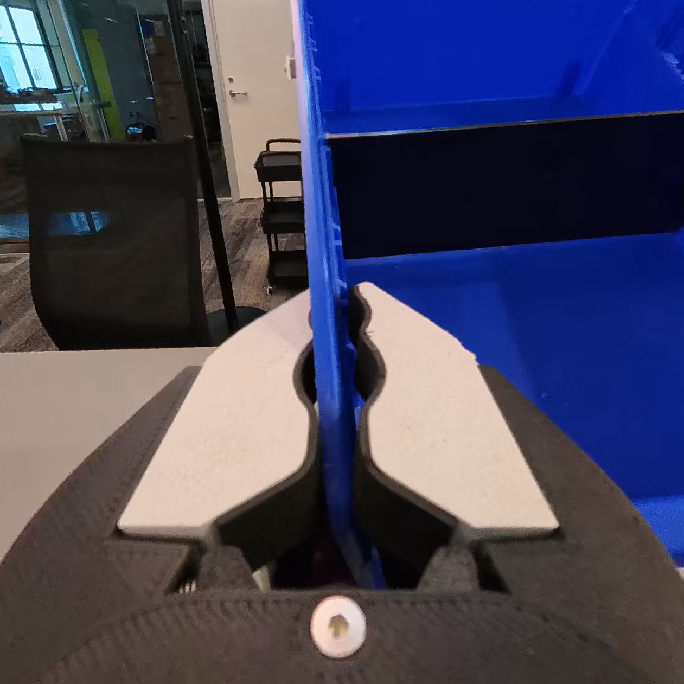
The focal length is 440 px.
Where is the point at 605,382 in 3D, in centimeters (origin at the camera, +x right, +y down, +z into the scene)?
(11.5, 1.7, 19.2)

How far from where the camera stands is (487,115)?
0.927ft

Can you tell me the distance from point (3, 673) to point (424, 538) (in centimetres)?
5.4

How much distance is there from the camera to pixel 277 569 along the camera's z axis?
0.35m

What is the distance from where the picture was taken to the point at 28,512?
507 millimetres

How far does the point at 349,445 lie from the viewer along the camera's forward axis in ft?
0.32

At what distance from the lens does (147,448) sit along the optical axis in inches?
2.98

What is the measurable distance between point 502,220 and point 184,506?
0.19 meters

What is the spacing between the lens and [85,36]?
3957 millimetres

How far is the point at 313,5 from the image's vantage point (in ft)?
0.77

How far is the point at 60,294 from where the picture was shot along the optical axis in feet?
3.36

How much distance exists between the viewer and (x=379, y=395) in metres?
0.09

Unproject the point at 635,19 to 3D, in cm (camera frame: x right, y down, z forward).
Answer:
(17.1, -18.7, 24.6)

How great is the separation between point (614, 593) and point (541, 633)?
0.01 metres

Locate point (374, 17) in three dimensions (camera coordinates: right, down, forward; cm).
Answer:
(1.9, -18.8, 24.5)
